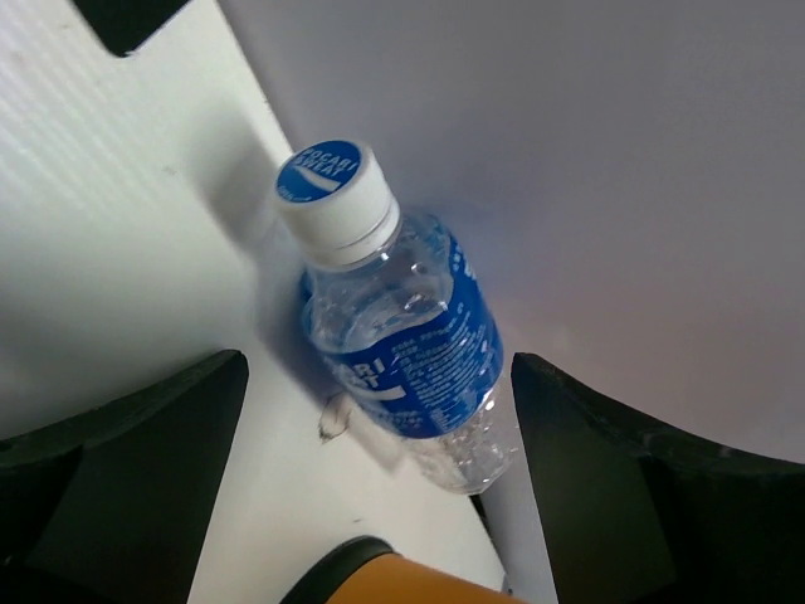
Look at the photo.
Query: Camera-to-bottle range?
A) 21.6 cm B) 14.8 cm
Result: B) 14.8 cm
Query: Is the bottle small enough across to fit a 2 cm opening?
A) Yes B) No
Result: B) No
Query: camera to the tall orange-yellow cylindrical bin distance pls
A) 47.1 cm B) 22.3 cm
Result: B) 22.3 cm
